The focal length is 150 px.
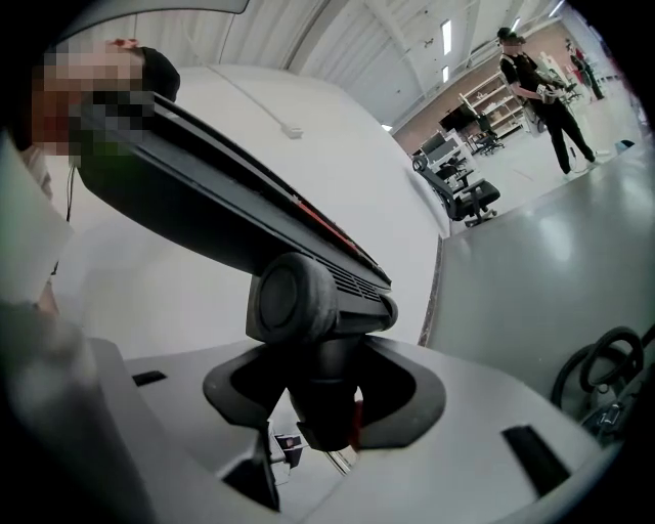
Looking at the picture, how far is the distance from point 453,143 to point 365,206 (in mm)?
3870

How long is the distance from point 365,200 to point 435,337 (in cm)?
85.5

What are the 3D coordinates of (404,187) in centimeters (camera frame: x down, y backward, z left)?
(-64.4, -121.0, -68.2)

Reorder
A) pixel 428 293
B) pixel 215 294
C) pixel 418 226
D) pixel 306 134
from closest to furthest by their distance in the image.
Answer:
pixel 215 294, pixel 306 134, pixel 428 293, pixel 418 226

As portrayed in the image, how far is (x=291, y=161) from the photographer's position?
60.4cm

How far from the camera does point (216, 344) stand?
0.988ft

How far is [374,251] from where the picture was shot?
2.281 ft

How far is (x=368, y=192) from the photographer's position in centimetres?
84.2

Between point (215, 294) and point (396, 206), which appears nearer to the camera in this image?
point (215, 294)

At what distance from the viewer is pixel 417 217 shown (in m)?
1.133

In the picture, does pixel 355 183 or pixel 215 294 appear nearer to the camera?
pixel 215 294

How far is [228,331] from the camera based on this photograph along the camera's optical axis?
327 mm

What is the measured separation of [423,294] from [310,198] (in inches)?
32.29

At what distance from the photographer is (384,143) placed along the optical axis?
1418 millimetres

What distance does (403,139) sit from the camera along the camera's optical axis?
4.707 m

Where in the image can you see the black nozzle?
[298, 298]

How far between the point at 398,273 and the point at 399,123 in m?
6.516

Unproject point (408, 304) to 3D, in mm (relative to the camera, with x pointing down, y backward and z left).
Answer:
(225, -725, -417)
